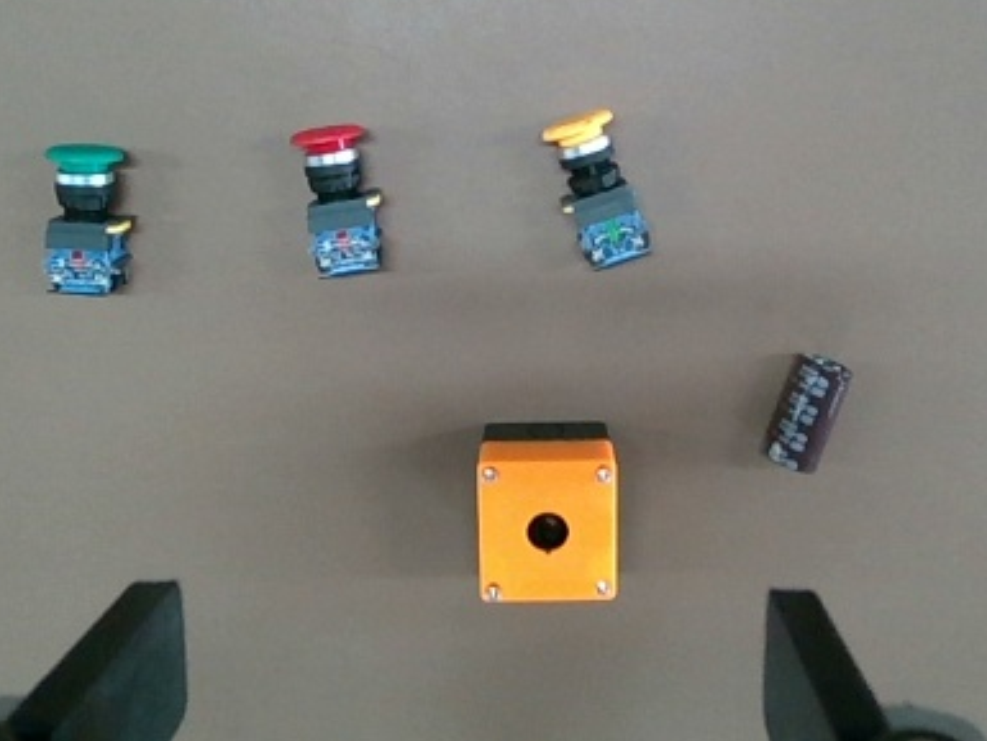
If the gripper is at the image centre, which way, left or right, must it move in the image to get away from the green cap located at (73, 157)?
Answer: right
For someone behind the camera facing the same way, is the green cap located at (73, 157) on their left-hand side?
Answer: yes
